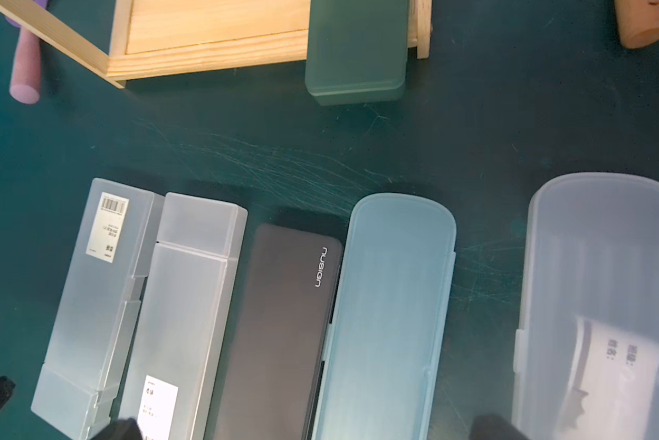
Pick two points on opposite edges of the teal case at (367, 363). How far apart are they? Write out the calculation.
Physical size ≈ 7.6 cm
Endpoints: (324, 357), (436, 374)
Size in pixels = sqrt((436 - 324)^2 + (374 - 357)^2) = 113 px
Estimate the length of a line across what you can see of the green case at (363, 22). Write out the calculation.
Physical size ≈ 7.0 cm
Endpoints: (309, 20), (408, 25)
Size in pixels = sqrt((408 - 309)^2 + (25 - 20)^2) = 99 px
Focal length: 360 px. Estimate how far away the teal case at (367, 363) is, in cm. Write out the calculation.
Depth = focal length * physical size / size in pixels = 360 * 7.6 / 113 = 24.2 cm
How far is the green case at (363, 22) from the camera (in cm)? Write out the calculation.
Depth = focal length * physical size / size in pixels = 360 * 7.0 / 99 = 25.5 cm
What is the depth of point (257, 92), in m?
0.321
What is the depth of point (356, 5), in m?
0.252
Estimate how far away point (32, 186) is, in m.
0.396
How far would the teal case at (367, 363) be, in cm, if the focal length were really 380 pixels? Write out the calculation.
Depth = focal length * physical size / size in pixels = 380 * 7.6 / 113 = 25.6 cm
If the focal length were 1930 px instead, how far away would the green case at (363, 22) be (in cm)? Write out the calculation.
Depth = focal length * physical size / size in pixels = 1930 * 7.0 / 99 = 136.5 cm
